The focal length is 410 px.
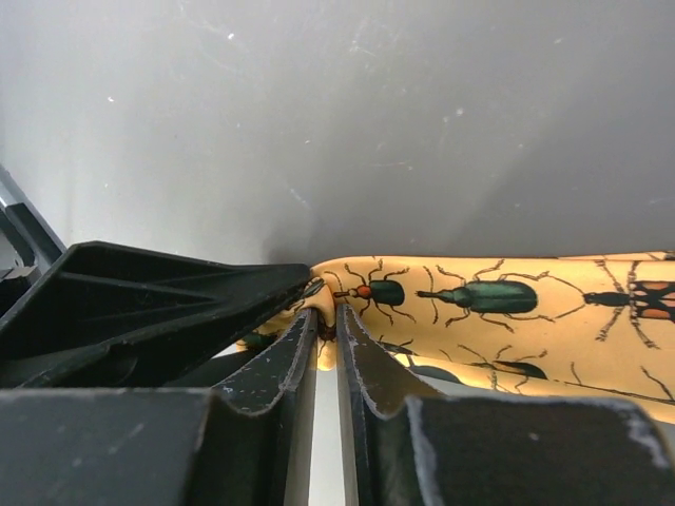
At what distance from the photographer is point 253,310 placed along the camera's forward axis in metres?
0.134

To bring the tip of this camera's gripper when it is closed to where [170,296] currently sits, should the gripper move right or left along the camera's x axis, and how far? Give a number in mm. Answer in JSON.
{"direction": "left", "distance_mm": 49}

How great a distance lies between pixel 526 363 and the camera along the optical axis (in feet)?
0.378

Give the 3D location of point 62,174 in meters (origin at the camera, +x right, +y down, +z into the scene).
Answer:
(-0.173, -0.052, 0.258)

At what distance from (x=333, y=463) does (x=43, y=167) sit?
26.1cm

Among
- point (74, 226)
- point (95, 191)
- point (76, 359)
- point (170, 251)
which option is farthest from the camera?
point (74, 226)

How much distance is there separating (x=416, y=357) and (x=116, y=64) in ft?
0.604

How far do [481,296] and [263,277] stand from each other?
74mm

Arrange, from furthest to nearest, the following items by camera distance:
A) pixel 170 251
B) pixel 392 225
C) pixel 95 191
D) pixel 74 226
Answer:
pixel 74 226
pixel 95 191
pixel 170 251
pixel 392 225

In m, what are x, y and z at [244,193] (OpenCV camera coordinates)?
(-0.038, -0.025, 0.166)

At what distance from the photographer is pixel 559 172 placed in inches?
3.89

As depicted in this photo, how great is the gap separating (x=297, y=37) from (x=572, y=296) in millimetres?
109

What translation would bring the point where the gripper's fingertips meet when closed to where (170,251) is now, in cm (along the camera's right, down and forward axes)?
(-8.3, -2.3, 6.4)

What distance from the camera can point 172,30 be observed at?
16.0 centimetres

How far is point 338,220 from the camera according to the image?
5.63 inches

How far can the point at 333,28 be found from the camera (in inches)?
4.76

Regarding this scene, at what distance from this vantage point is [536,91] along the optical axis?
3.78 inches

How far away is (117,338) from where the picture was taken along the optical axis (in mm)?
94

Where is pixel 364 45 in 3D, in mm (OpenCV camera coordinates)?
(8, -60, 117)

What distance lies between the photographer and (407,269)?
0.129 m

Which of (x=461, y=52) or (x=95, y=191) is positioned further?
(x=95, y=191)

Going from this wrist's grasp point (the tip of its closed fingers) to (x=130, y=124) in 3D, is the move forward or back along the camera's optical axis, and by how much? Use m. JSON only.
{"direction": "forward", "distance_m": 0.048}

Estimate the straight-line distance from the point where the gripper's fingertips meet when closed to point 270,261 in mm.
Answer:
37

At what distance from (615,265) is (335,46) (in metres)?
0.096

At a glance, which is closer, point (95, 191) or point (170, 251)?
point (170, 251)

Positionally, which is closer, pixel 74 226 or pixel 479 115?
pixel 479 115

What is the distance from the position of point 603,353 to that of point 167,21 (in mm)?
186
